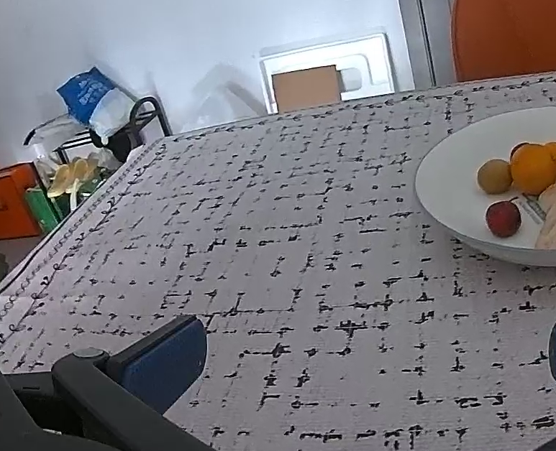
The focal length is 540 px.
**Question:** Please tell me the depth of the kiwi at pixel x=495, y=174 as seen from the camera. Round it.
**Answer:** I'd say 38 cm.

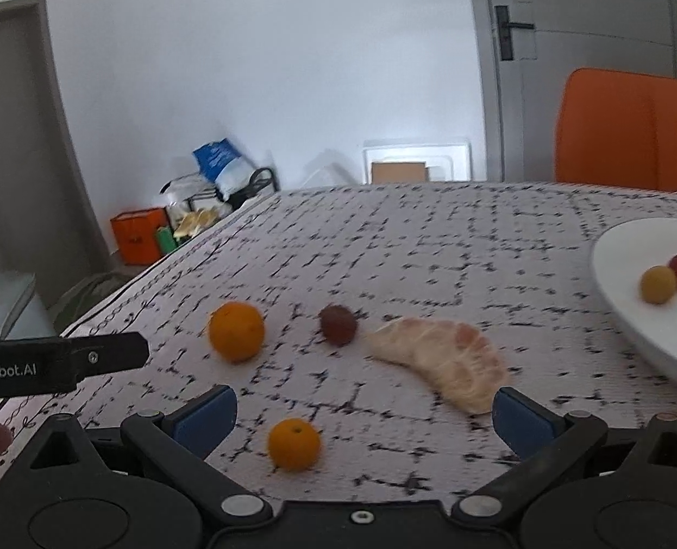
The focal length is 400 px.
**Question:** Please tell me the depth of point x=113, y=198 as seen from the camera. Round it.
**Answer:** I'd say 241 cm.

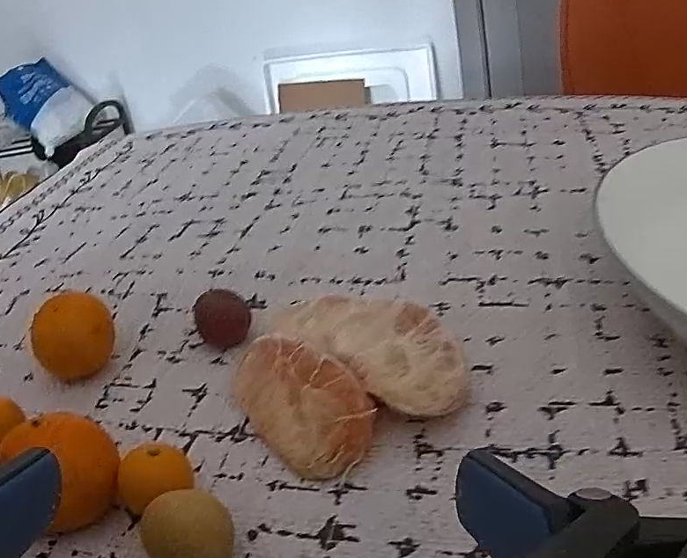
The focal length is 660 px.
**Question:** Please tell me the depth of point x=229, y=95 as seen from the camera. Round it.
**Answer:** I'd say 182 cm.

